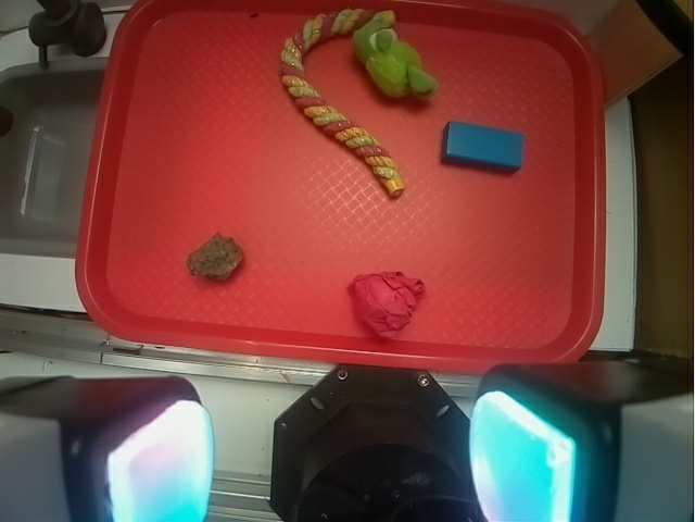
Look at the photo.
Q1. What's the depth to pixel x=98, y=261? (Unit: cm) Tell me briefly.
A1. Estimated at 28.1 centimetres.

Q2. As seen in the photo, which lies farther from the camera: pixel x=24, y=146 or pixel x=673, y=287? Tell me briefly.
A2. Probably pixel x=24, y=146.

Q3. distance from camera to pixel x=550, y=46? (Unit: cm) Tell me briefly.
A3. Around 29.5 centimetres.

Q4. How far apart are pixel x=24, y=146 and pixel x=611, y=57 in real space, point to point? (Unit: cm) Answer in a sentence.
A4. That's roughly 51.6 centimetres.

Q5. Guess how far pixel x=50, y=189 is from the lens. (Unit: cm) Tell me briefly.
A5. Around 29.7 centimetres.

Q6. does the camera sit more than 10 centimetres from pixel x=611, y=57
Answer yes or no.
A6. yes

